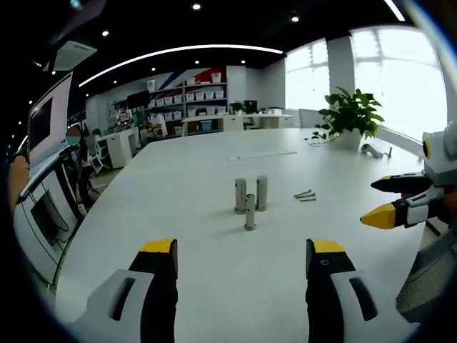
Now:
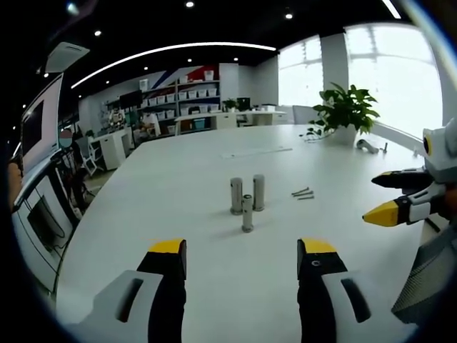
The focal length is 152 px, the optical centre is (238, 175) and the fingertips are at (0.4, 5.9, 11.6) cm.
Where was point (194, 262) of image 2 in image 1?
[197, 258]
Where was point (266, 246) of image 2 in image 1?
[268, 245]
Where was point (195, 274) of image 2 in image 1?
[197, 269]
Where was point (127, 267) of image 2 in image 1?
[121, 266]
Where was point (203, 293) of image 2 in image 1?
[203, 291]
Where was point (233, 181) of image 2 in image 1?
[237, 182]
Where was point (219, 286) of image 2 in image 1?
[220, 281]
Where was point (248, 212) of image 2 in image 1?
[251, 211]
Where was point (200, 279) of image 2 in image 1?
[201, 274]
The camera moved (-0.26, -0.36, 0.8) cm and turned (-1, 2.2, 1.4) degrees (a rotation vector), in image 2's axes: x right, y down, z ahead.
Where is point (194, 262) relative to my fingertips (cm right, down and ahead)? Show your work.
Same point in image 1: (197, 258)
Lens distortion: too large to triangulate
Depth by eye ≈ 17.1 cm
Right of the camera ≈ -5.8 cm
Down from the camera ≈ 11.6 cm
Offset = (right, down, depth) − fingertips = (-5.8, 11.6, 17.1) − (0.4, 5.9, 11.6) = (-6.2, 5.7, 5.5) cm
Between the fingers? no
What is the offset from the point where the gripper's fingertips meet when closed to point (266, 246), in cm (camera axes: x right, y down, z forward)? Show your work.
Same point in image 1: (268, 245)
Lens distortion: small
With the camera's turn undone = (268, 245) rotated by (1, -2.2, -1.4) degrees = (263, 241)
Shift in y = 241 − 246 = -5 px, too small to triangulate
Depth by eye ≈ 19.5 cm
Right of the camera ≈ 4.0 cm
Down from the camera ≈ 10.1 cm
Offset = (right, down, depth) − fingertips = (4.0, 10.1, 19.5) − (0.4, 5.9, 11.6) = (3.6, 4.2, 7.9) cm
Between the fingers? no
